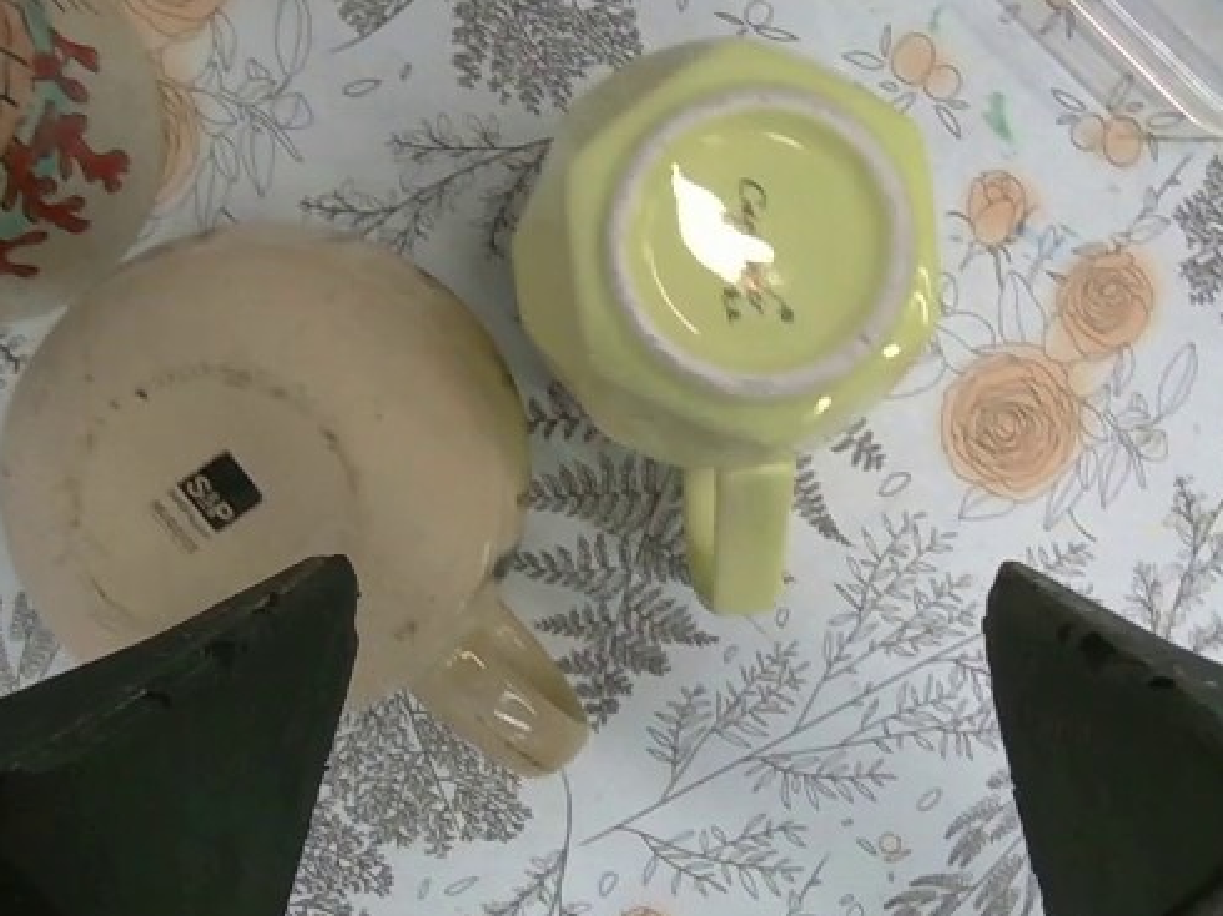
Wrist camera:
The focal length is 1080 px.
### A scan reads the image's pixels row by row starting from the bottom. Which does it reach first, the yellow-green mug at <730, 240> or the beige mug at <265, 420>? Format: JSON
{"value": "the beige mug"}

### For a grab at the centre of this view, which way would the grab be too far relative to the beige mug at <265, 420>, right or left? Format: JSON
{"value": "right"}

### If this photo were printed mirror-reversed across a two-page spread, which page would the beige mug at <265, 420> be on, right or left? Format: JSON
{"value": "right"}

